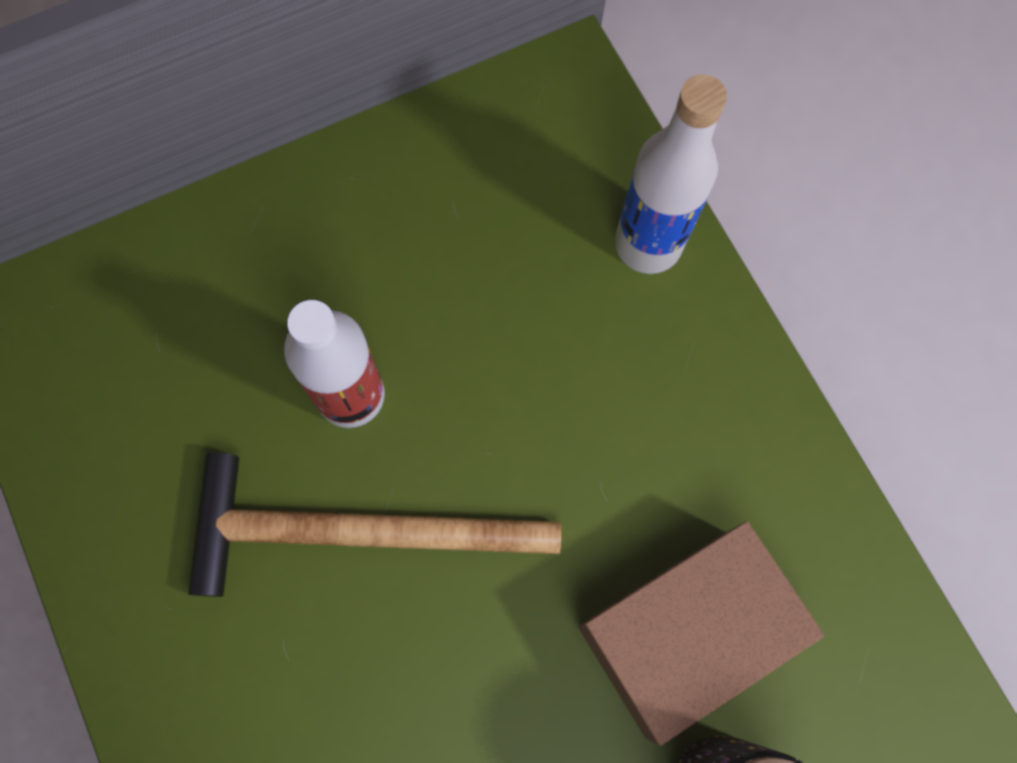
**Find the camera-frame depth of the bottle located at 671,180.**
Around 27.3 inches

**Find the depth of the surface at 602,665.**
Around 29.0 inches

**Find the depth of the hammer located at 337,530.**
Around 29.5 inches

